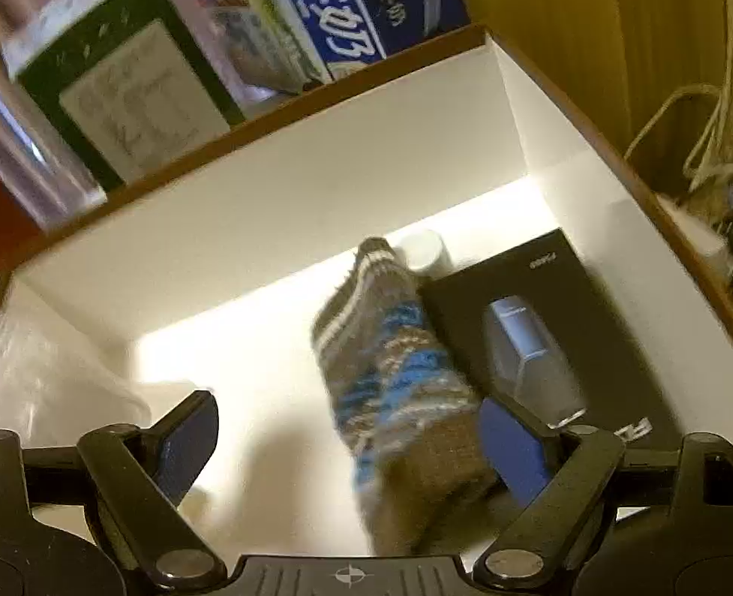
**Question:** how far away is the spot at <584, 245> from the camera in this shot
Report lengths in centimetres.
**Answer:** 26.4

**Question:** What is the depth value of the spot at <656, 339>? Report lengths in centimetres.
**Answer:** 19.9

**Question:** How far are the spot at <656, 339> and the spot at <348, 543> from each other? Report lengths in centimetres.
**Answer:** 16.9

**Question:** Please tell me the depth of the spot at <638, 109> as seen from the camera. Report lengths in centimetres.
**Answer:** 68.0

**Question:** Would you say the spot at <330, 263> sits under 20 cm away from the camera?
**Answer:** No

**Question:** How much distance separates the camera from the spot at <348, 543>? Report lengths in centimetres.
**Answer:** 25.7

